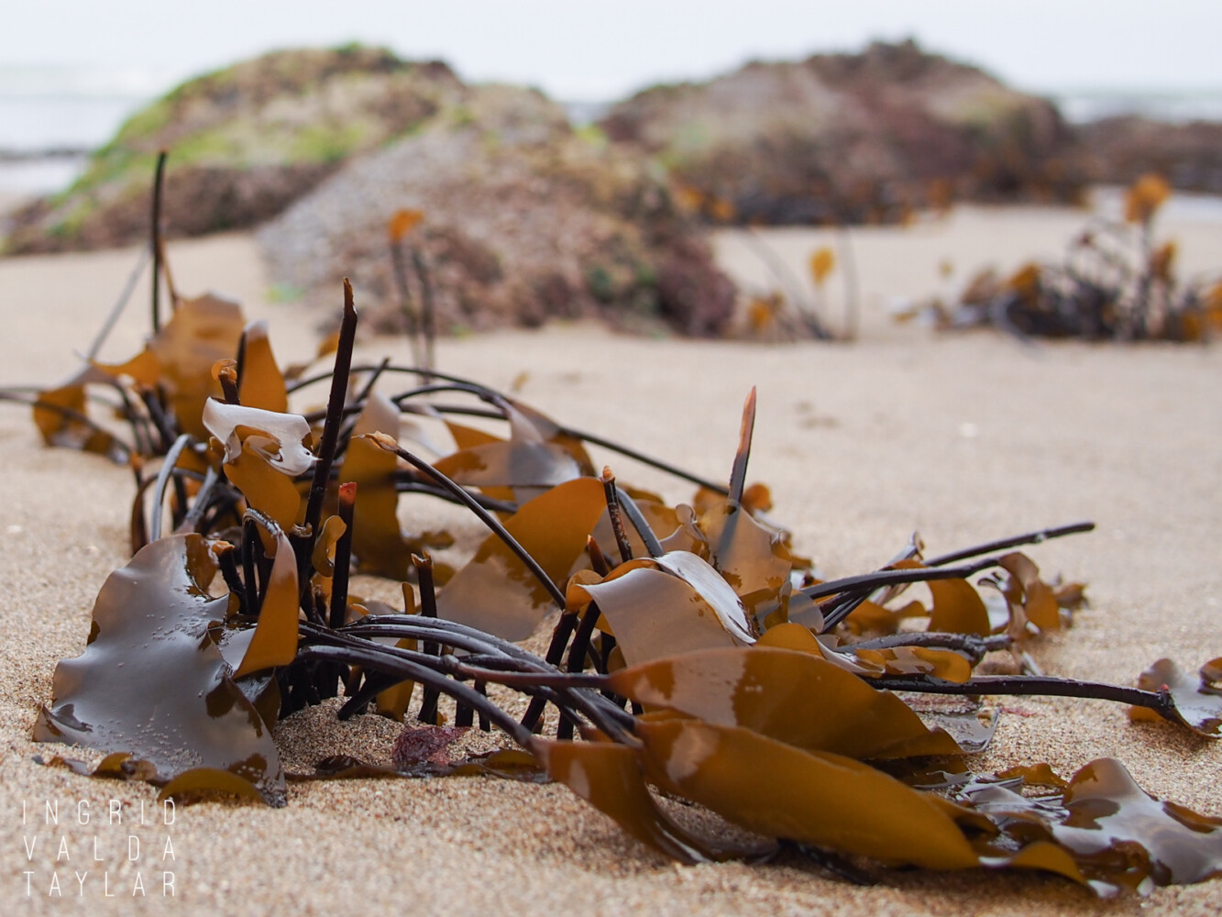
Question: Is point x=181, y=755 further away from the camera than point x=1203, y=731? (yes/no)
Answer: No.

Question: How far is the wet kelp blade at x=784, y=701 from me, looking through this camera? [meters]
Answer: Depth: 1.004 metres.

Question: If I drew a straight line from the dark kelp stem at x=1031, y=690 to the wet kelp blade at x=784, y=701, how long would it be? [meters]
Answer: Straight line: 0.185 metres.

